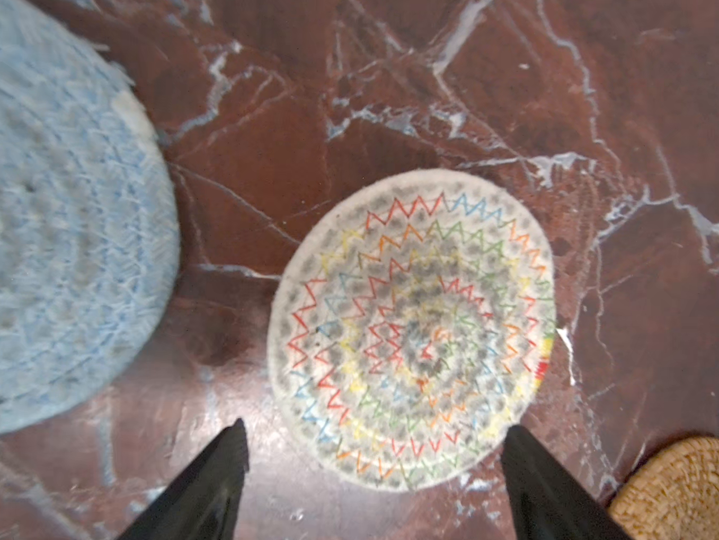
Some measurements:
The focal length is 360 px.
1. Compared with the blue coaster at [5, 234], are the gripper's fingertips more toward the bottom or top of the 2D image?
bottom
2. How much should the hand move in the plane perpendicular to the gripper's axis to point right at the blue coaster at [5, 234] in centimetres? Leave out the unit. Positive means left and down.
+8.9, -5.1
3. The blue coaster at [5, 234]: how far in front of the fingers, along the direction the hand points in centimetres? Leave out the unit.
1.8
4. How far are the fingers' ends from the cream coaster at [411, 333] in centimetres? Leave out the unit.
3.7
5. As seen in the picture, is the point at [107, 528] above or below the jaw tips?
below
